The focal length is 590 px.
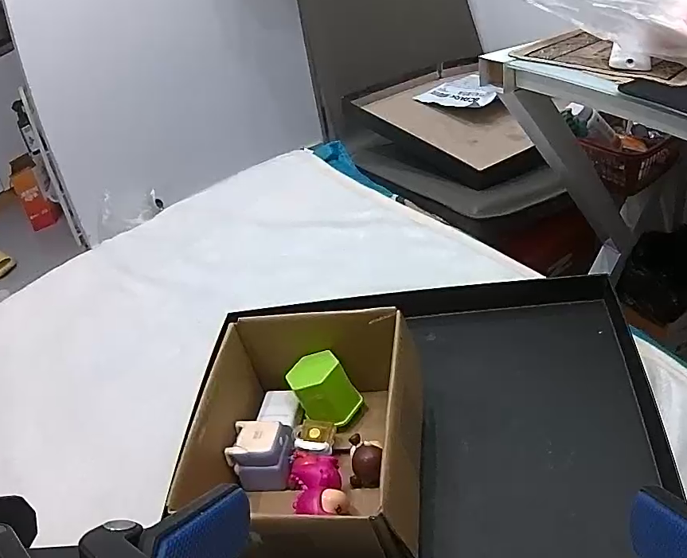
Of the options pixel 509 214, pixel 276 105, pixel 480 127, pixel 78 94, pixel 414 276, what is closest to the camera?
pixel 414 276

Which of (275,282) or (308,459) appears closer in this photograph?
(308,459)

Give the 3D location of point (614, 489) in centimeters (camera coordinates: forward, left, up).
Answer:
(40.3, -20.7, -16.0)

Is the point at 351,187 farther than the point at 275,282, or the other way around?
the point at 351,187

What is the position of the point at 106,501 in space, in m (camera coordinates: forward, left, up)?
(0.500, 0.229, -0.198)

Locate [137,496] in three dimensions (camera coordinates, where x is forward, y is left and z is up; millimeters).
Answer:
(498, 195, -191)

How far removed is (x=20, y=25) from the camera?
1436 millimetres

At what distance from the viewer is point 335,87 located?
1.085m

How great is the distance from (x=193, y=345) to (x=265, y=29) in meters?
1.463

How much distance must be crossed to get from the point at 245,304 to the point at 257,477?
0.939 feet

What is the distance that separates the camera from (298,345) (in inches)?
20.17

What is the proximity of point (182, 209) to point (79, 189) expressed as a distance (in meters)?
0.972

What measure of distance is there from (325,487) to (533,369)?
0.224 meters

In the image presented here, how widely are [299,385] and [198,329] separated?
0.242 m

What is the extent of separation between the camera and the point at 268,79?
6.237 ft

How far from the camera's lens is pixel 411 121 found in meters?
0.997

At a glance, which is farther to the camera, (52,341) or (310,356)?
(52,341)

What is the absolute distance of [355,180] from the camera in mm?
909

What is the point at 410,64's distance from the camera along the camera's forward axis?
114.7 cm

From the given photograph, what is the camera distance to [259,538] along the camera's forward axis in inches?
14.31

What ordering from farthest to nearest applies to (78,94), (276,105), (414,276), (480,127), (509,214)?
(276,105), (78,94), (480,127), (509,214), (414,276)

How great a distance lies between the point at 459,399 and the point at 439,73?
0.811 metres

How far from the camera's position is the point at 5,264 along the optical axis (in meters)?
2.022
